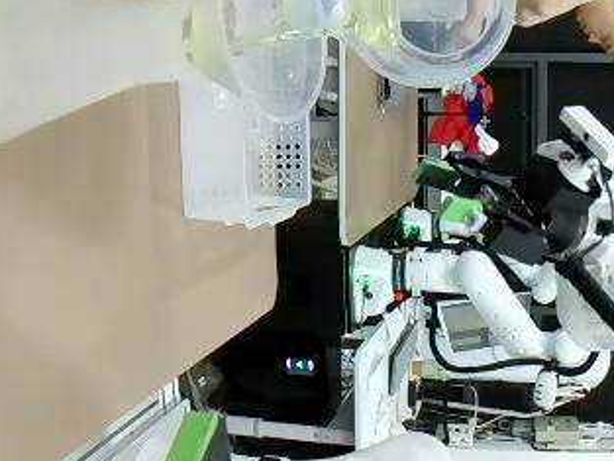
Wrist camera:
the spot at pixel x=116, y=375 observed depth: 60.1 cm
more distant: the spot at pixel x=112, y=142 or the spot at pixel x=350, y=187: the spot at pixel x=350, y=187
camera depth of the spot at pixel x=410, y=338: 252.3 cm
which farther the spot at pixel x=536, y=248 vs the spot at pixel x=187, y=295: the spot at pixel x=187, y=295
the spot at pixel x=140, y=277 depth value: 64.3 cm
the spot at pixel x=536, y=248 ↔ the spot at pixel x=112, y=142 distance: 38.8 cm
